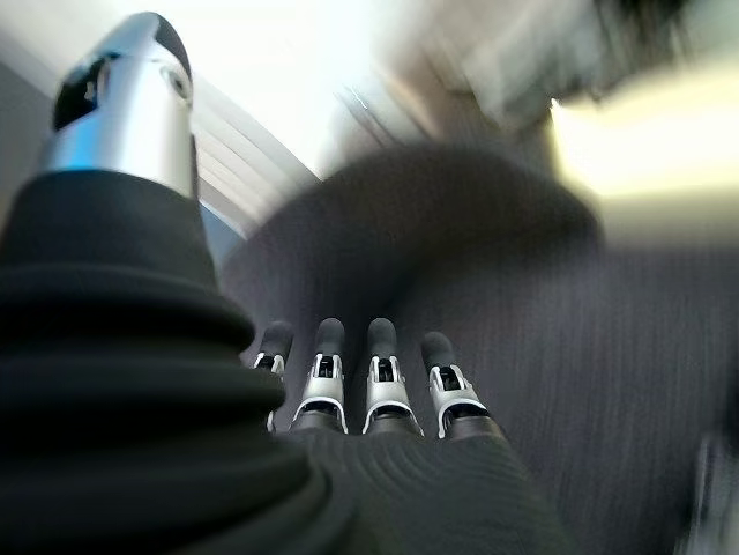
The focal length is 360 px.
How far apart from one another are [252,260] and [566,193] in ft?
2.105

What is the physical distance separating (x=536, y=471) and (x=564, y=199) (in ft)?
1.217

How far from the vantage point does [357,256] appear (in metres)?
0.881

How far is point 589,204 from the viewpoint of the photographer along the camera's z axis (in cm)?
53.4

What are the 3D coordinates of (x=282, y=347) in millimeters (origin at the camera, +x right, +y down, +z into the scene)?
(-22, 33, 130)

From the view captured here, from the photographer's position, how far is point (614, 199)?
52.8 centimetres

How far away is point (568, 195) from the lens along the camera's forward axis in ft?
1.770

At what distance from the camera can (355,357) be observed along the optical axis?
0.850m

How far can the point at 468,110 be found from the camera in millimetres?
1838

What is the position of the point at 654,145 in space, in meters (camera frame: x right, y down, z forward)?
(0.917, -0.321, 1.093)

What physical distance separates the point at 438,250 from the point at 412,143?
0.845 ft

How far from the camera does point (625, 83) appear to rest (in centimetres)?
131.6

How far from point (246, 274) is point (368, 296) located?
29.7 centimetres

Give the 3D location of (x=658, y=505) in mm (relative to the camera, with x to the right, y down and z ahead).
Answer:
(266, 211, 309)

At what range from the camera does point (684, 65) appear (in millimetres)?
1095

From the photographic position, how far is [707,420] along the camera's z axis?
1.053 ft
